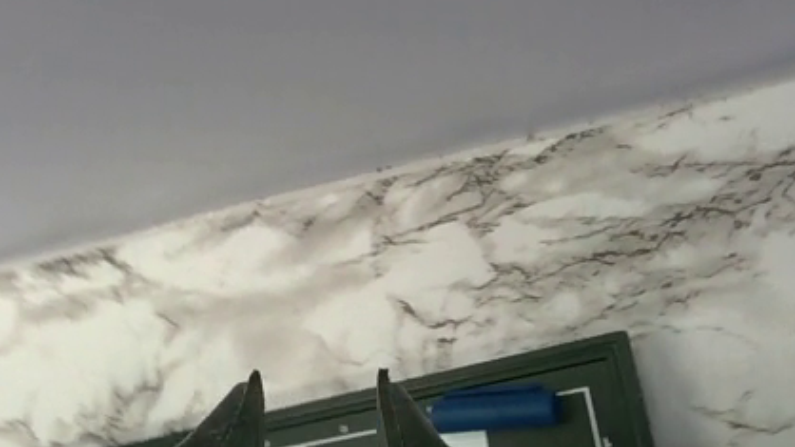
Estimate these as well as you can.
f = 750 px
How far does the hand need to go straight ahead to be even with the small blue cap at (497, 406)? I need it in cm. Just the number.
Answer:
4.7
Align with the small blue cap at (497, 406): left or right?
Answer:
right
